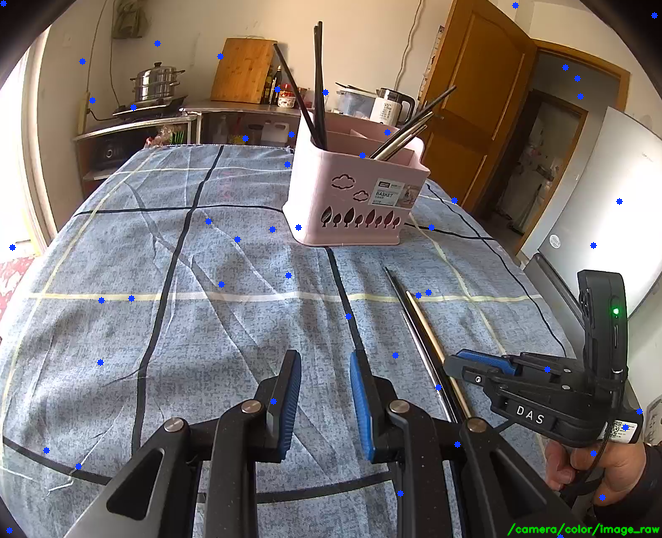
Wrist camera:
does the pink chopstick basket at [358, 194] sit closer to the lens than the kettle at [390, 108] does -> Yes.
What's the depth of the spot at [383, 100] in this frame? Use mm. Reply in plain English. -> Estimated at 1094 millimetres.
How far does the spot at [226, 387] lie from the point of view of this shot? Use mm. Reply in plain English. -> I'd estimate 148 millimetres.
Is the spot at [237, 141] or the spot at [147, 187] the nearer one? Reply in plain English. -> The closer one is the spot at [147, 187].
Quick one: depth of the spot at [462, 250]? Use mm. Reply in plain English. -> The camera is 380 millimetres from the spot at [462, 250].
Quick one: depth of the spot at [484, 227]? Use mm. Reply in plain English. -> About 2713 millimetres from the camera.
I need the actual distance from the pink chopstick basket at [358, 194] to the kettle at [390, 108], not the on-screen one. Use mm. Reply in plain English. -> I get 1152 millimetres.
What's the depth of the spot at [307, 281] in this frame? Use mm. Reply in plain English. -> 241 millimetres, roughly.
